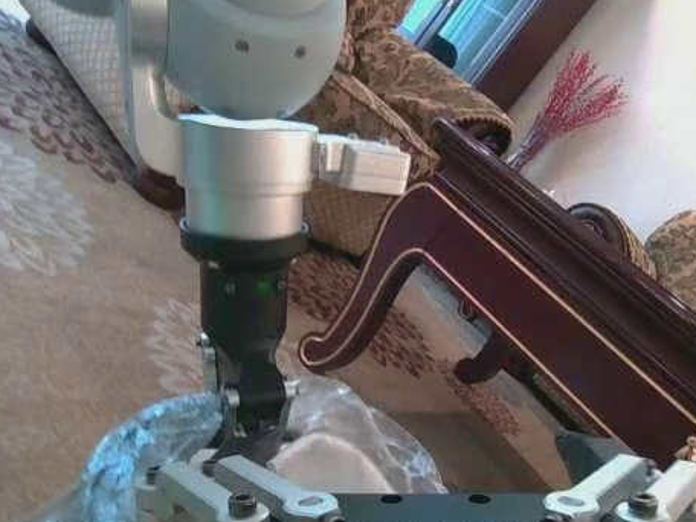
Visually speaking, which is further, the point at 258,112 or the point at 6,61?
the point at 6,61

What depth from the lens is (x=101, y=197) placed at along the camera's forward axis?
3.884 ft

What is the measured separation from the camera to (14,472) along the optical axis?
0.566 metres

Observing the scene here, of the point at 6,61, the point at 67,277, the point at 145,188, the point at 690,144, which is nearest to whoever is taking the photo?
the point at 67,277

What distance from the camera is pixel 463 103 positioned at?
1.830 metres

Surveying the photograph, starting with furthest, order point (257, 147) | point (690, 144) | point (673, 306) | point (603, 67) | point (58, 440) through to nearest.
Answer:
1. point (603, 67)
2. point (690, 144)
3. point (673, 306)
4. point (58, 440)
5. point (257, 147)

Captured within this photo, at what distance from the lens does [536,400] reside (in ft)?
6.772

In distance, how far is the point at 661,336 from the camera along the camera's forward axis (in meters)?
0.787

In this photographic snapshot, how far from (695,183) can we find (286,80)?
2992mm

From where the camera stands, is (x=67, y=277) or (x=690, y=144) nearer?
(x=67, y=277)

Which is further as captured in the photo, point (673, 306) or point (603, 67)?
point (603, 67)

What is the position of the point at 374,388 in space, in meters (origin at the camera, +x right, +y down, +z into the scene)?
(0.057, 0.273, 1.262)

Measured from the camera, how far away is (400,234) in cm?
108.1

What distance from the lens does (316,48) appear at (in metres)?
0.290

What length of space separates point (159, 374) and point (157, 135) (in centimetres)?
60.3

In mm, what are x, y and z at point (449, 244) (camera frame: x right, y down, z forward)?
(174, -27, 1017)

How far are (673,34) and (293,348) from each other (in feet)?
9.245

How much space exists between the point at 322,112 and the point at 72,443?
938 mm

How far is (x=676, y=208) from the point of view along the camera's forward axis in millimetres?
2771

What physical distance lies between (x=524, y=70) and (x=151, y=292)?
9.183ft

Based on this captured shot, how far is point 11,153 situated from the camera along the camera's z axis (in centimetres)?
110.6

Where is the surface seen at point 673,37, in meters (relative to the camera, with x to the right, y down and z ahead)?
(1.636, -1.125, 2.958)

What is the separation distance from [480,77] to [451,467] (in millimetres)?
2417
